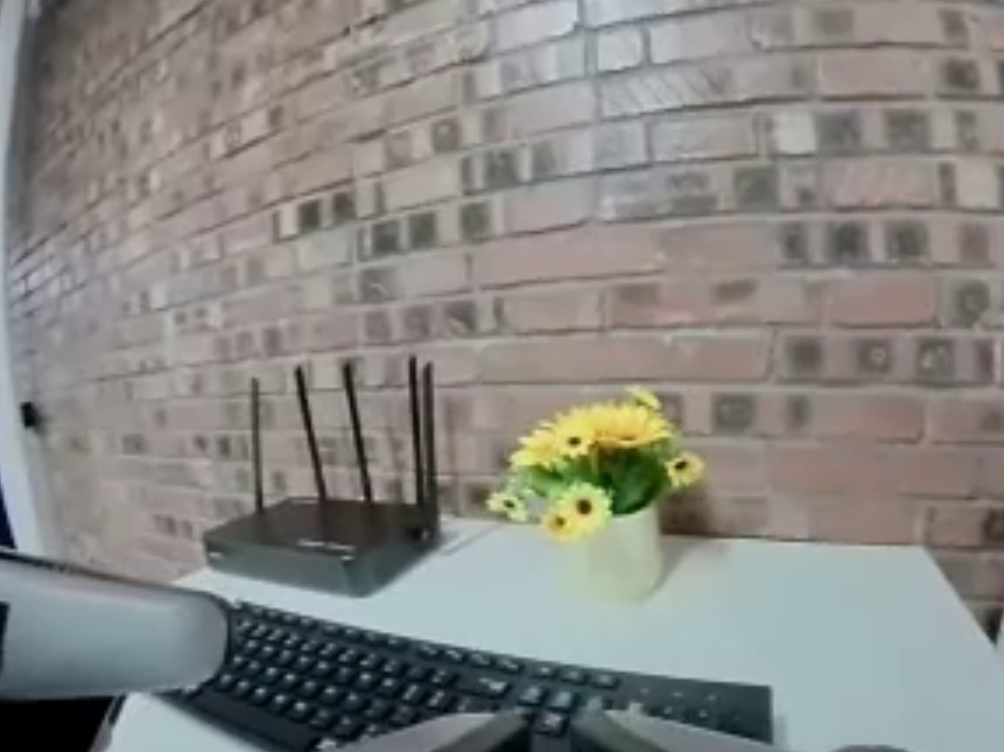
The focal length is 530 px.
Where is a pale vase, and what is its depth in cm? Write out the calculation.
Location: (617, 564)
Endpoints: (575, 569), (660, 548)
Size in the image = √((660 - 575)² + (569 - 548)²) = 88 px
Physical size ≈ 8.0 cm
Distance from the camera = focal length · physical size / size in the image = 530 · 8.0 / 88 = 48.2 cm
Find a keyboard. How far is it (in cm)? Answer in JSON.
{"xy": [299, 683], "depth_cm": 31.4}
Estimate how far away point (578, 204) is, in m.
0.58
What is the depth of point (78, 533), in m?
1.27
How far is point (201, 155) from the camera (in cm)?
78.6
